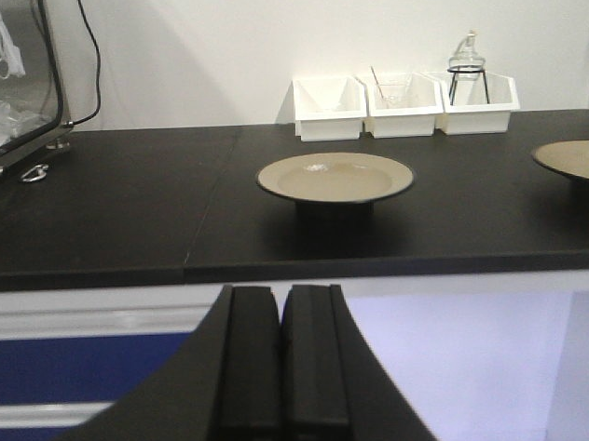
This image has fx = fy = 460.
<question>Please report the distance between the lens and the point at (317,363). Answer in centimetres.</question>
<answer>8.8</answer>
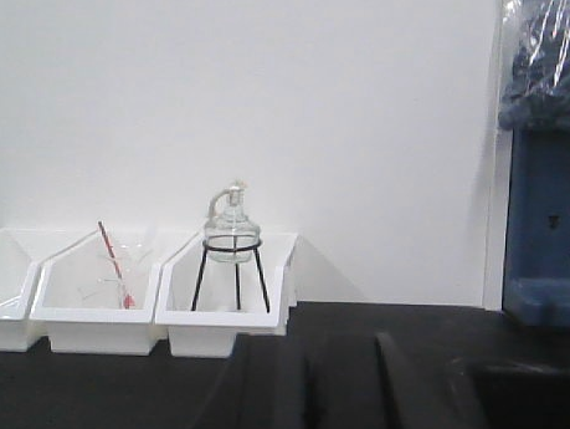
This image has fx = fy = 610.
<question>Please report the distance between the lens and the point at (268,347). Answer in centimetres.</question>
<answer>11.4</answer>
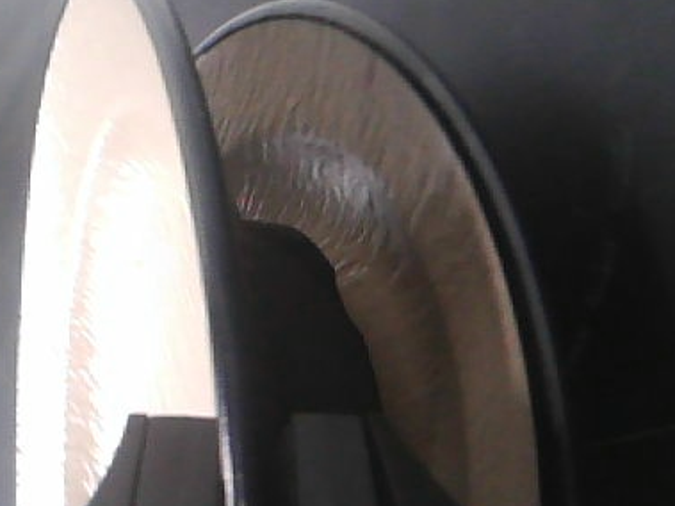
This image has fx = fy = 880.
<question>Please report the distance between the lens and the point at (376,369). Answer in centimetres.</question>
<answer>20.4</answer>
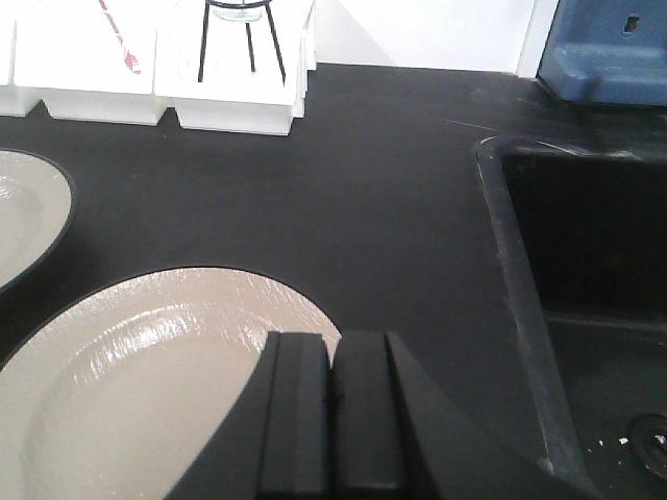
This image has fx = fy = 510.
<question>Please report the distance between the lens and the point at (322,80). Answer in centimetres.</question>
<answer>72.5</answer>
